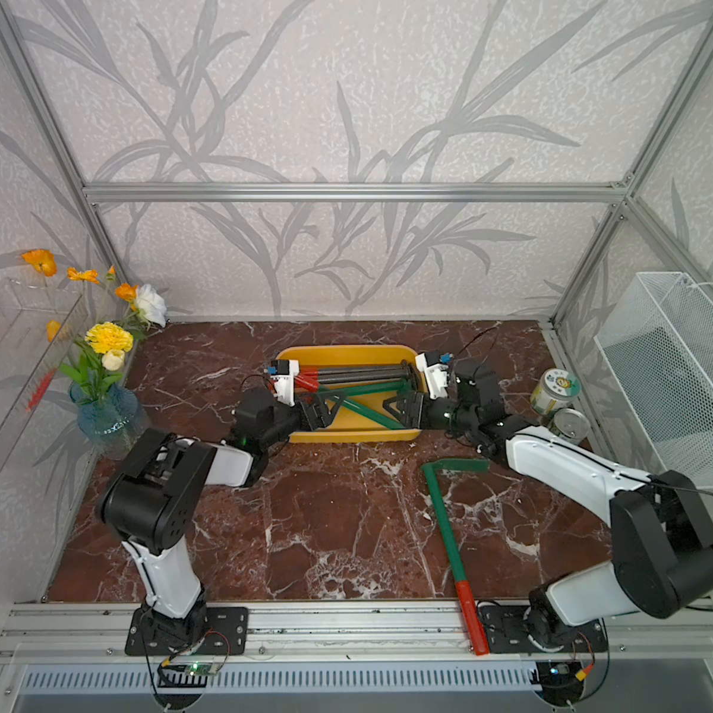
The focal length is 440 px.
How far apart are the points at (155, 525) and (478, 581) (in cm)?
60.9
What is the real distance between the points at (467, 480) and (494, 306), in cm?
55.3
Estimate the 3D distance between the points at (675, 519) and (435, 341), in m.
0.749
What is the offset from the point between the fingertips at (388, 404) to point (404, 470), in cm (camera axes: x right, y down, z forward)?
4.4, 15.2, 8.1
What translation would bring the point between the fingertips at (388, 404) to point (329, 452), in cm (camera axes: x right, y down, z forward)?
-11.8, 11.8, 11.1
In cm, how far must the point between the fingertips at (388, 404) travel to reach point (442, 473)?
21.1
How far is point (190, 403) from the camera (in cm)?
106.1
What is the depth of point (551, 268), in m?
1.151
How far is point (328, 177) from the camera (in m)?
0.960
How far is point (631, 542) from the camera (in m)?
0.449
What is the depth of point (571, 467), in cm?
54.0
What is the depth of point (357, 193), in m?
0.972
